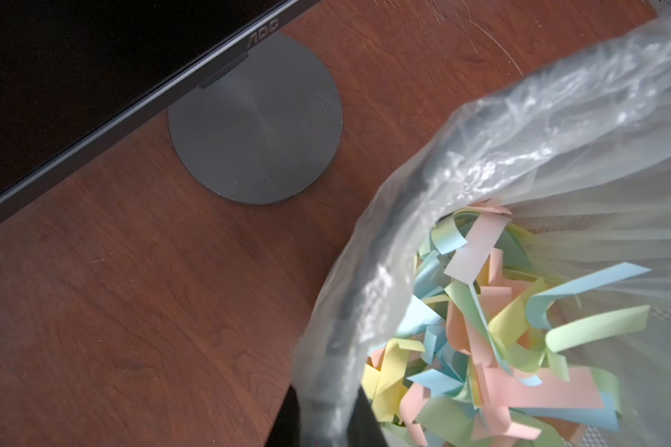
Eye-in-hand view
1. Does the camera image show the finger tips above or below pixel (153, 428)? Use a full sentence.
In the camera image, the finger tips are above pixel (153, 428).
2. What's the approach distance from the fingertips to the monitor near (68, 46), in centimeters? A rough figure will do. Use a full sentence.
Along where the gripper points, the separation between its tips and the monitor near (68, 46) is 7 centimeters.
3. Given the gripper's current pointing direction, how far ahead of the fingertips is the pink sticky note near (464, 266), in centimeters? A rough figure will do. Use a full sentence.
Along the gripper's pointing direction, the pink sticky note near (464, 266) lies ahead of the fingertips by 10 centimeters.
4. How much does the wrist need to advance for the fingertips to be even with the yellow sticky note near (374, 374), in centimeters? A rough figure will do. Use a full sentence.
Along the tool axis, the yellow sticky note near (374, 374) sits beyond the tool tip by 7 centimeters.
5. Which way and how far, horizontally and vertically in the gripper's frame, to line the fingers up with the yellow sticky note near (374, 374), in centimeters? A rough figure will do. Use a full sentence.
To line the gripper up with the yellow sticky note near (374, 374) in its own frame, it should move 3 centimeters right and 9 centimeters down.
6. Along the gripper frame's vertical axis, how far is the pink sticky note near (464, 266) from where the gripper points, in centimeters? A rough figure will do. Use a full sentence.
The TCP, moving up or down in the gripper's frame to center on the pink sticky note near (464, 266), needs to go 3 centimeters down.
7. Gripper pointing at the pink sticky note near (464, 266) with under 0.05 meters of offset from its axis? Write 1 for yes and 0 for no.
0
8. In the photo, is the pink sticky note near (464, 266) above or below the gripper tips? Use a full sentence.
The pink sticky note near (464, 266) appears above the gripper tips in the photo.
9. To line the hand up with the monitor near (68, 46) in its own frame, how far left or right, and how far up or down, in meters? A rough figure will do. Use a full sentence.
Aligning the claw with the monitor near (68, 46) in the gripper's frame takes 0.11 meters left and 0.09 meters up.
